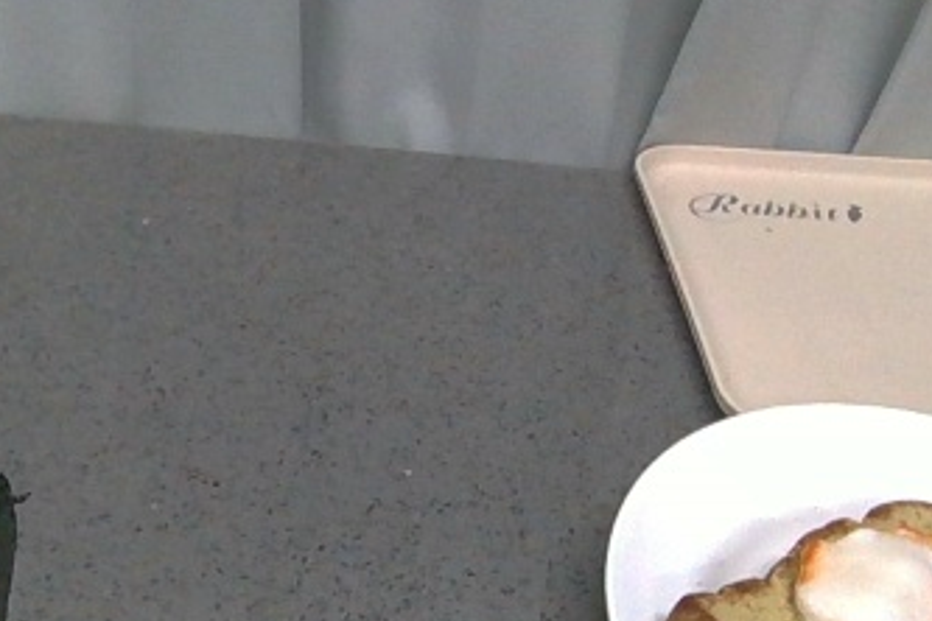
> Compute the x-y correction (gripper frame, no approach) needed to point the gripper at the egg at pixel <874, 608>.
14.4 cm right, 18.0 cm down
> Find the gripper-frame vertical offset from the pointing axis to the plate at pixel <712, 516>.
19.5 cm down
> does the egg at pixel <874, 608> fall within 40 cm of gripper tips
yes
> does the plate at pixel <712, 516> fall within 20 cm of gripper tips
no
